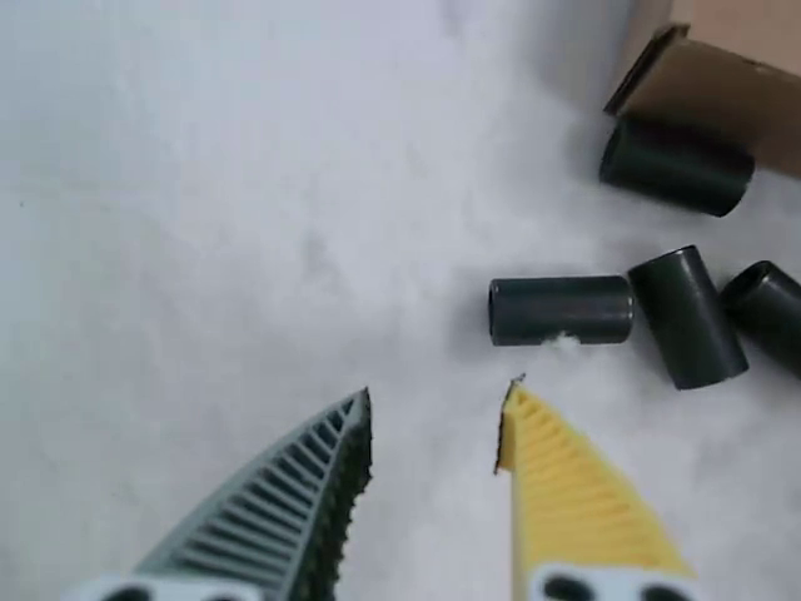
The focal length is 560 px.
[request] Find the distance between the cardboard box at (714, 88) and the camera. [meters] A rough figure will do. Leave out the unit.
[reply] 0.13
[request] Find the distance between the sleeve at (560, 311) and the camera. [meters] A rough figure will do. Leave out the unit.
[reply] 0.14
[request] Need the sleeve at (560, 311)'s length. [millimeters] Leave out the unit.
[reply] 35
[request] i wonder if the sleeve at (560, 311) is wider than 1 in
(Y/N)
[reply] N
